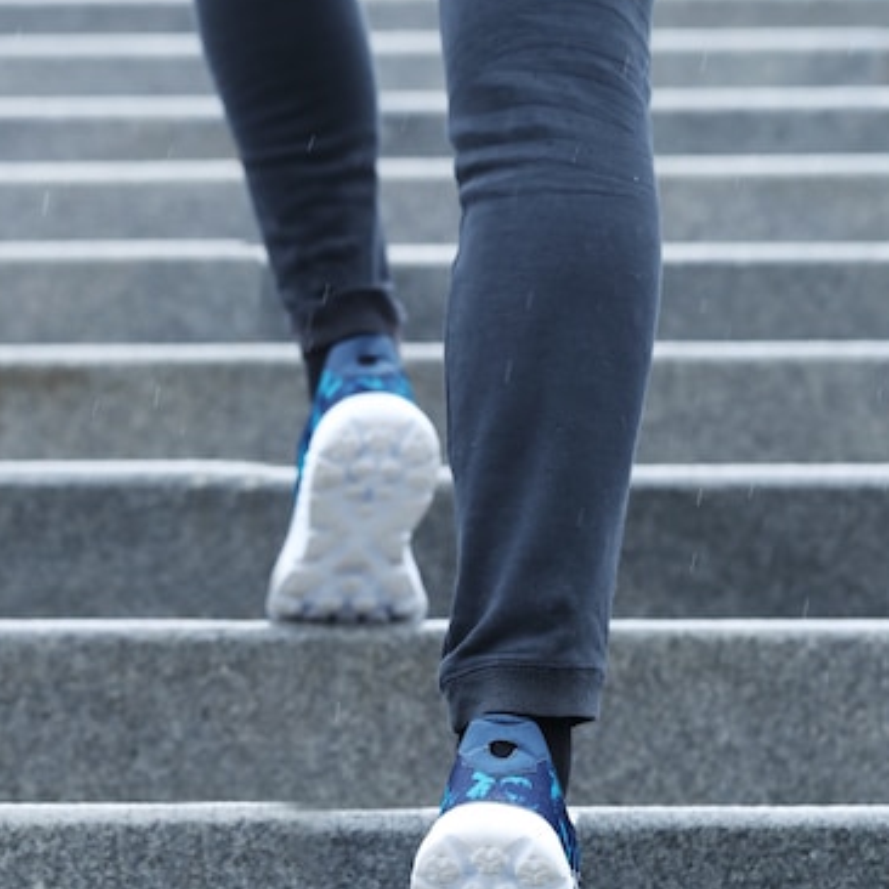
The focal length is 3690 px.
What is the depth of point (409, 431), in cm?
248.6
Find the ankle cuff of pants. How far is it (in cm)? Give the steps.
Pixel: (523, 691)
Endpoints: (443, 691), (603, 688)
Apparent span = sqrt((603 - 443)^2 + (691 - 688)^2) = 160 px
Actual span ≈ 8.8 cm
Depth = focal length * actual span / apparent span = 3690 * 8.8 / 160 = 203.0 cm
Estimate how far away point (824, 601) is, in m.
2.865
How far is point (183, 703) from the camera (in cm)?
257.8
